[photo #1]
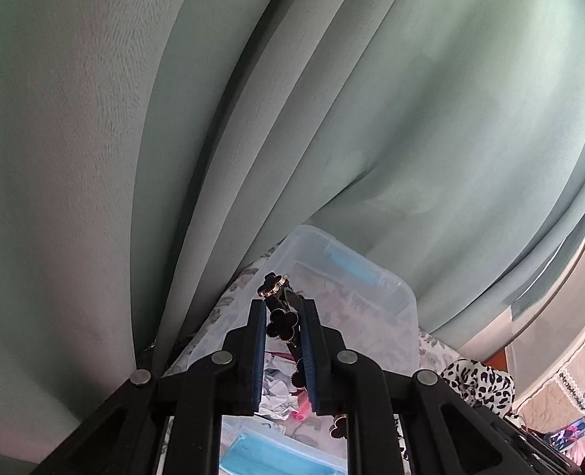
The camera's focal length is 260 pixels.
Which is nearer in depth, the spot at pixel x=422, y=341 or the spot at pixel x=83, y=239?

spot at pixel x=83, y=239

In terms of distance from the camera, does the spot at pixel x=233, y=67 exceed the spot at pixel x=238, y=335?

yes

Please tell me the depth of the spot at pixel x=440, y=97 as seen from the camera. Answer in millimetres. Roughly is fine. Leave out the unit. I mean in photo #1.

306

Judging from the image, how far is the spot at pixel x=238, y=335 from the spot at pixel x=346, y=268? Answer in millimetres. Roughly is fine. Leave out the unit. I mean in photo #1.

313

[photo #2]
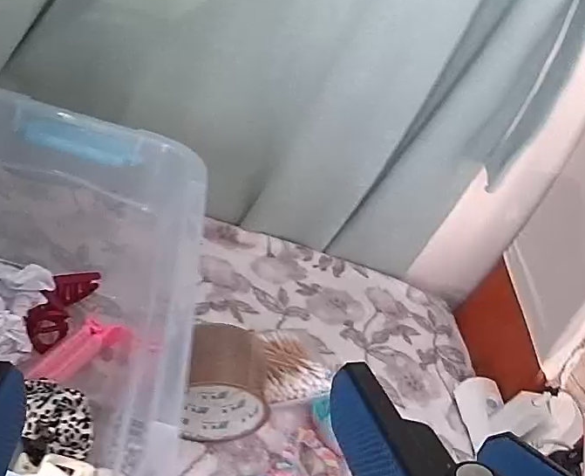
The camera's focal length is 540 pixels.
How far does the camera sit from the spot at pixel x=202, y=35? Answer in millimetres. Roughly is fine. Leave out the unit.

433

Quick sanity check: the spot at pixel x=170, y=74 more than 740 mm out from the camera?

no

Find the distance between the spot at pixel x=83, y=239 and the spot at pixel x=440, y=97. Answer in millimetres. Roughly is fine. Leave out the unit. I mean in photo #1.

440

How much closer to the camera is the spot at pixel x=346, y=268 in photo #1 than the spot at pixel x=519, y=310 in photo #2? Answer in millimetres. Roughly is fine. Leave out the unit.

194

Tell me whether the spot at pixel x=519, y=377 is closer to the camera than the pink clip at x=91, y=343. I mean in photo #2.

no

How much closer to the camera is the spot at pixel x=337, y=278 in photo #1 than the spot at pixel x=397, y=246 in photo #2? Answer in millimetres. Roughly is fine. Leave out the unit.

262

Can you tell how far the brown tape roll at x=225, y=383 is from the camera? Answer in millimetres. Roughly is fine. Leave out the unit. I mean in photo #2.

352

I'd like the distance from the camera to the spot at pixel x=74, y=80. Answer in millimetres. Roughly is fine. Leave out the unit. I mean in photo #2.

446

